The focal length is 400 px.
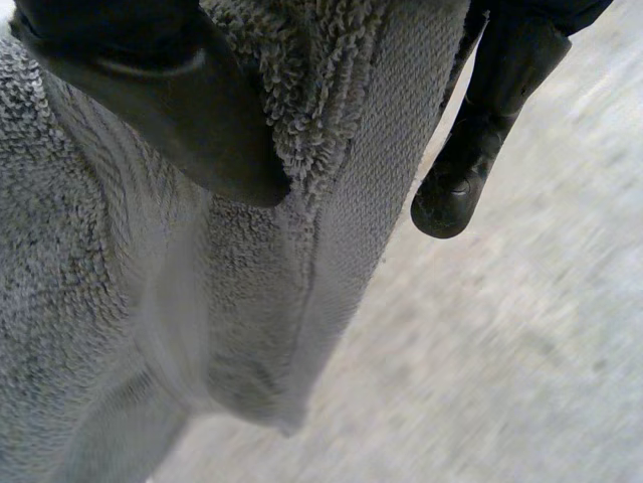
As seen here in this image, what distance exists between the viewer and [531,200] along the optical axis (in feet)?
1.992

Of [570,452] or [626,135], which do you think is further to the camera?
[626,135]

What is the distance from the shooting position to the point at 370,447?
0.546 m

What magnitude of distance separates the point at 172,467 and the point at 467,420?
44.1cm

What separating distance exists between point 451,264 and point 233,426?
41.2 centimetres

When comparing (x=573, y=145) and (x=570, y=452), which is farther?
(x=573, y=145)

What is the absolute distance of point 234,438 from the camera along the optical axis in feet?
1.936

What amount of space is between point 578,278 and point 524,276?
7.0 cm

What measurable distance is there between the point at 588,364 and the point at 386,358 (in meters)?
0.265

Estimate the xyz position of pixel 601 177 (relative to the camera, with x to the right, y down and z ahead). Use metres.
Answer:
(0.430, -0.092, 0.595)

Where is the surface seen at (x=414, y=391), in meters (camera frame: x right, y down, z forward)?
(0.136, 0.217, 0.556)

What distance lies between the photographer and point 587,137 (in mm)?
619

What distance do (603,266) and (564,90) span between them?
30.4cm

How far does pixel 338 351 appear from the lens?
598 mm

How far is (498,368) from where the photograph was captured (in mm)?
542

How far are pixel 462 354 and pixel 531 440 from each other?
131mm

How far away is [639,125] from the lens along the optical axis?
1.993 feet

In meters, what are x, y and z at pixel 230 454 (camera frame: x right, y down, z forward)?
(-0.130, 0.321, 0.584)

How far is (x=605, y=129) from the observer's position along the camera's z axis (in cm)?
61.8

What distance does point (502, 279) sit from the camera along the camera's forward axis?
0.579m
